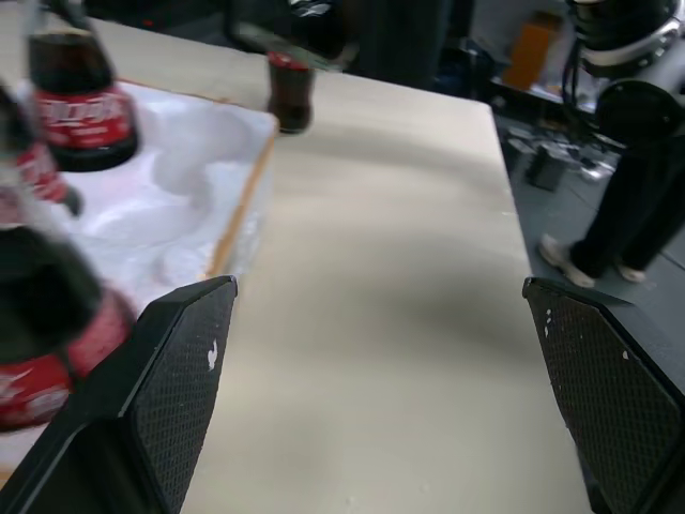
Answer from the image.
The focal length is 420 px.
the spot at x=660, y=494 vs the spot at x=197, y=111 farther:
The spot at x=197, y=111
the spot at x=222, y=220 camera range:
208 millimeters
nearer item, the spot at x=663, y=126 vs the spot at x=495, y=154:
The spot at x=663, y=126
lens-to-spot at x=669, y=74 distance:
299 millimeters
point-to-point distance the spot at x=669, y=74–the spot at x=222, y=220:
324 millimeters
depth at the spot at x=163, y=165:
276 millimeters
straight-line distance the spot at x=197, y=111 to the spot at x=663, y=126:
334 millimeters
